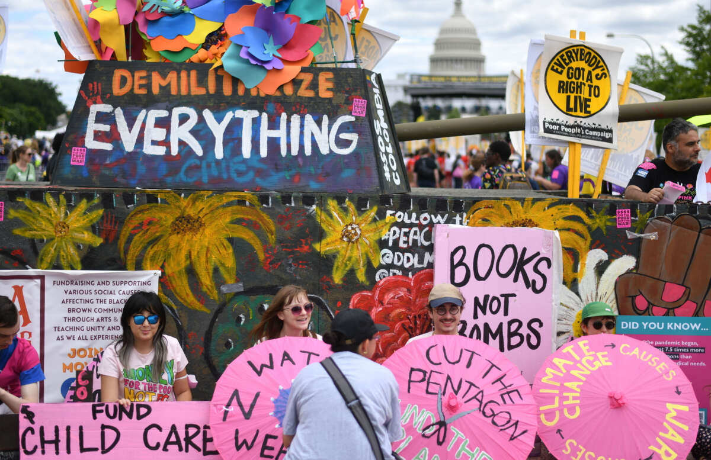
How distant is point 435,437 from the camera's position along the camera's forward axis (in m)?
4.66

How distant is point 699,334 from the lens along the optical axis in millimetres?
5848

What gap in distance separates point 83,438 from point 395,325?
2.16 meters

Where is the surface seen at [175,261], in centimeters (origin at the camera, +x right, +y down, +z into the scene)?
(-121, 21, 569)

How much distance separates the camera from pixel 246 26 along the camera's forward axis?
19.6 ft

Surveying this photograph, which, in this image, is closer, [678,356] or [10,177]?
[678,356]

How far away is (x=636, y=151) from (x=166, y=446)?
7.62 meters

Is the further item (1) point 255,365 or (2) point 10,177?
(2) point 10,177

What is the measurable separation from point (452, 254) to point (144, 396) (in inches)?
86.6

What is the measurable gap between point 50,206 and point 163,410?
5.48 ft

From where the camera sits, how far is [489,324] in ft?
19.1

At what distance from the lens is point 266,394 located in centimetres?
468

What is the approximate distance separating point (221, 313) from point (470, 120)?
9.33ft

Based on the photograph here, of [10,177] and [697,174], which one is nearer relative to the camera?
[697,174]

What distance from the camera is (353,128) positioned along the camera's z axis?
19.6 feet

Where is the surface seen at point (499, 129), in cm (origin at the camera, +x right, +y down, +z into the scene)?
(121, -85, 718)

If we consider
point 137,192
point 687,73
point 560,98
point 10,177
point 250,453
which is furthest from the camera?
point 687,73

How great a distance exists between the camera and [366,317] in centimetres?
398

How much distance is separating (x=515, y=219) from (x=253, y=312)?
1909 millimetres

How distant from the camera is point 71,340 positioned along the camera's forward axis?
562 cm

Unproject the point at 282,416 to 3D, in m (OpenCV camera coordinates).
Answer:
(-0.39, 1.01, 4.59)

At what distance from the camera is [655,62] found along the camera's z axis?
33.0 meters

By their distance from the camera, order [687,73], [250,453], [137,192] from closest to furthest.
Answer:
[250,453], [137,192], [687,73]
